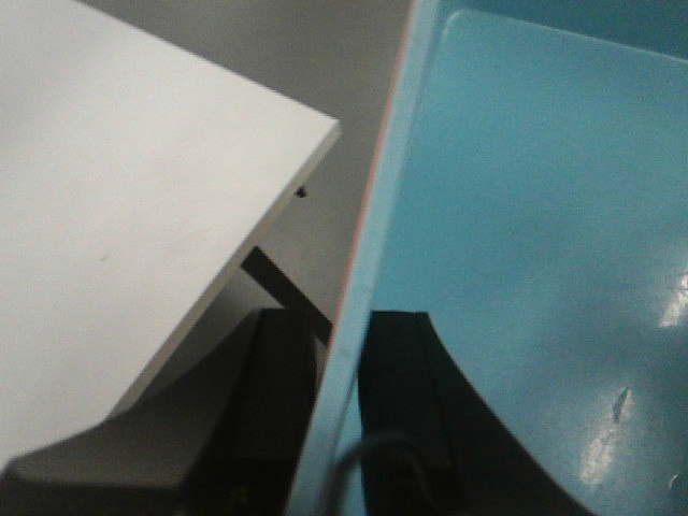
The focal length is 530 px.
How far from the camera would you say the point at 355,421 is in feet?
0.56

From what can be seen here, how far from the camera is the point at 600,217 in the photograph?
0.612 feet

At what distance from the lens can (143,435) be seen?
2.63 inches

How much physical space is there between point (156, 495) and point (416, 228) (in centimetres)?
15.2

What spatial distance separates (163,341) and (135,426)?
362mm

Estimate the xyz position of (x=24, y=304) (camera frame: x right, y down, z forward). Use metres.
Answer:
(-0.252, 0.058, 0.443)

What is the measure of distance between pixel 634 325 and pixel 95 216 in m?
0.43

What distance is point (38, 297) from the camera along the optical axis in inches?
17.47

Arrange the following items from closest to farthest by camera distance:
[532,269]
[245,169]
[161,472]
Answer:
[161,472], [532,269], [245,169]

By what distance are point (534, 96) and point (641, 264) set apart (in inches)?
2.77

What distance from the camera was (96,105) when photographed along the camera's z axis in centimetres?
53.5

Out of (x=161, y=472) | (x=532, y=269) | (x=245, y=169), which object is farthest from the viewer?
(x=245, y=169)

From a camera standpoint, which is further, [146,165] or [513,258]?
[146,165]

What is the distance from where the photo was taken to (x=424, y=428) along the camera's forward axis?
0.08 metres

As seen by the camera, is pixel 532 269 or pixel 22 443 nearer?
pixel 532 269

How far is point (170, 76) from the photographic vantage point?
0.54 metres

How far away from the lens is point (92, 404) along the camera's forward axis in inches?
15.44

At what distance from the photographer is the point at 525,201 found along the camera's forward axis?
7.38 inches

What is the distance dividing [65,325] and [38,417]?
0.07 m

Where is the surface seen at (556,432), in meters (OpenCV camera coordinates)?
(0.071, 0.063, 0.170)

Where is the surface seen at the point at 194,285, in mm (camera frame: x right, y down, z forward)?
(-112, 42, 437)

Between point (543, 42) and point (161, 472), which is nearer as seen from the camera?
point (161, 472)

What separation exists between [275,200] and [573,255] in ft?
1.05
